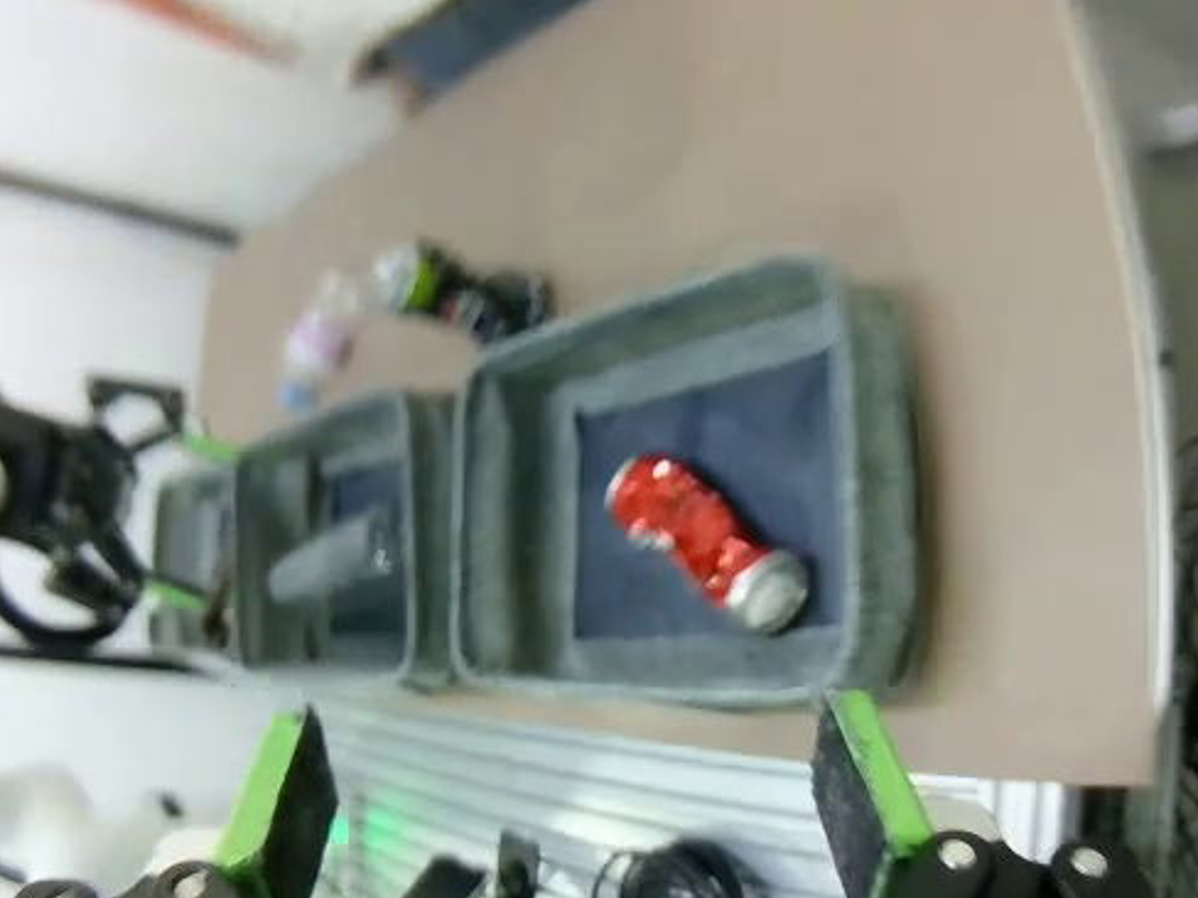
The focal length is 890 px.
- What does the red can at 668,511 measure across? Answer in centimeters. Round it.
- 4 centimeters
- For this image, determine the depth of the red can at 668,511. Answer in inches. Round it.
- 20 inches
